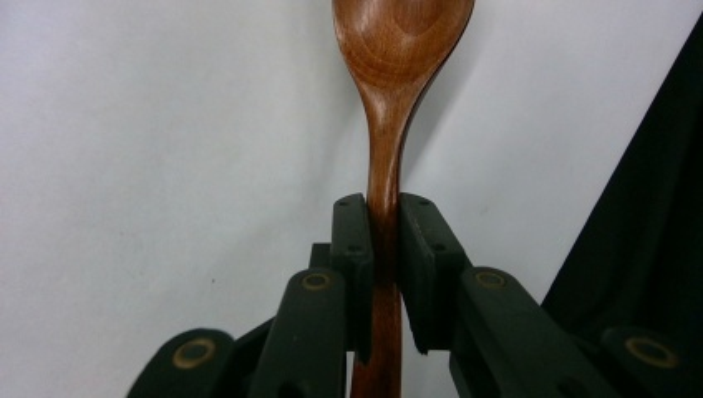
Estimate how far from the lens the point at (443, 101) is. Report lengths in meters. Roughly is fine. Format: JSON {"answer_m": 0.13}
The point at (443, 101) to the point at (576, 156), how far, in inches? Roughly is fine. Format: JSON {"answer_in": 2}
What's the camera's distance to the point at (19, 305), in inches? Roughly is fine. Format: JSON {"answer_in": 5}
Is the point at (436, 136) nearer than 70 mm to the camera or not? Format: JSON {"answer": false}
